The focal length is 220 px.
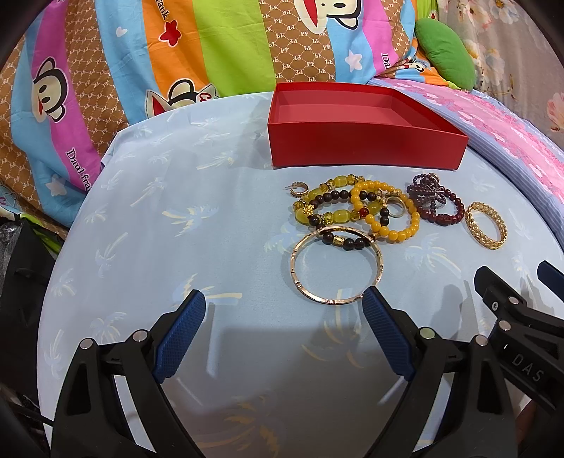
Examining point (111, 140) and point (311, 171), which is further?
point (111, 140)

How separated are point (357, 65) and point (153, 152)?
0.49 meters

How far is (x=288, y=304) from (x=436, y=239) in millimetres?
131

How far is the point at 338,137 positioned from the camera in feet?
0.63

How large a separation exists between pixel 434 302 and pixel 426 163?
0.17 metres

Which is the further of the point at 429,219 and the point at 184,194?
the point at 184,194

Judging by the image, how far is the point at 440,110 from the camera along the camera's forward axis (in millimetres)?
288

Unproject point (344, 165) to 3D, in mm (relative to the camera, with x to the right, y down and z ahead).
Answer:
(66, -67, 218)

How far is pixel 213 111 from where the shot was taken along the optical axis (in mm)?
372

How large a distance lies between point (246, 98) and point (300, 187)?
304 mm

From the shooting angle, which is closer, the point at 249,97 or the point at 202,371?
the point at 202,371

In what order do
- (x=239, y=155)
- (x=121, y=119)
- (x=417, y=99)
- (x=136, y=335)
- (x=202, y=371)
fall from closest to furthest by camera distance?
1. (x=136, y=335)
2. (x=202, y=371)
3. (x=239, y=155)
4. (x=417, y=99)
5. (x=121, y=119)

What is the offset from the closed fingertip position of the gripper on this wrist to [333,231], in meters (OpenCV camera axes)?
(0.039, -0.033, 0.031)

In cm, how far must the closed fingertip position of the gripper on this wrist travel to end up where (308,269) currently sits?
2.3

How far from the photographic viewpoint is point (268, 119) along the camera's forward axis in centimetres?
19.5

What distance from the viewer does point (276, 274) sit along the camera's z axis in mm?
141

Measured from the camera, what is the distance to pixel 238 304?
129 mm

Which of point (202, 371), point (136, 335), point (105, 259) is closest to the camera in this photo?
point (136, 335)

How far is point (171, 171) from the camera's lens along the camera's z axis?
0.25m

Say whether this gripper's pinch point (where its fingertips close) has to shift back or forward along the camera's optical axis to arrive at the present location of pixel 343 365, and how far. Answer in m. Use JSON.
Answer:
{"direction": "back", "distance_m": 0.033}

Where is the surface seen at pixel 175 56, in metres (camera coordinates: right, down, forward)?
(-0.228, -0.369, 0.311)

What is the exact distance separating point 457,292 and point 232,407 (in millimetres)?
163

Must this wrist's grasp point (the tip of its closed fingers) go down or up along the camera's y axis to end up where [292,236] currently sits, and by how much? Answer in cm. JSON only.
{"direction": "up", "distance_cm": 2.9}

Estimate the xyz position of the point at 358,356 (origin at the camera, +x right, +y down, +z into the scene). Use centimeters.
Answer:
(4.2, 7.1, 10.0)

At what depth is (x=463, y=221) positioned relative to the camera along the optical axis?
0.15m

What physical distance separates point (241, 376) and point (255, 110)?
41.1 cm

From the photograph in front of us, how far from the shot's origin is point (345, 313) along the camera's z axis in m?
0.12
